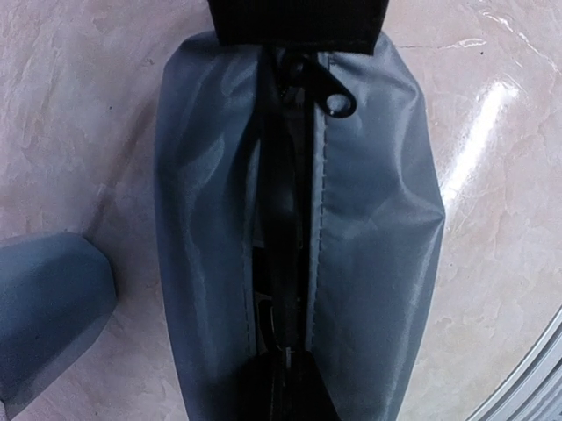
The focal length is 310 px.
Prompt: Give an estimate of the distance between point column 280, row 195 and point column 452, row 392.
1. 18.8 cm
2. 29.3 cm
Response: 1. 18.8 cm

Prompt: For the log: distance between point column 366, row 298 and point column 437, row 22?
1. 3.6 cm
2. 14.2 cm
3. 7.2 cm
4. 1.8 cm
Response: 2. 14.2 cm

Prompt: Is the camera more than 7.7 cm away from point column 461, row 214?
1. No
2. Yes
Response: 2. Yes

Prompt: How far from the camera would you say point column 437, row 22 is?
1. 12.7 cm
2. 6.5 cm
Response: 1. 12.7 cm

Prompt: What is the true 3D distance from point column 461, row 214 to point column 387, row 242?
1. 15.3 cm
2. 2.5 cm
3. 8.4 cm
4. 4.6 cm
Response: 3. 8.4 cm

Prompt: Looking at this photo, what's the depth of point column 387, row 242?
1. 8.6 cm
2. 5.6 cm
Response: 1. 8.6 cm

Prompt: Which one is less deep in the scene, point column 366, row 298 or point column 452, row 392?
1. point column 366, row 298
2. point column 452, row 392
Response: 1. point column 366, row 298

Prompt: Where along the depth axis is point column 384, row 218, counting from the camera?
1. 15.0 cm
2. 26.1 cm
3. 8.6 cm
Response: 3. 8.6 cm

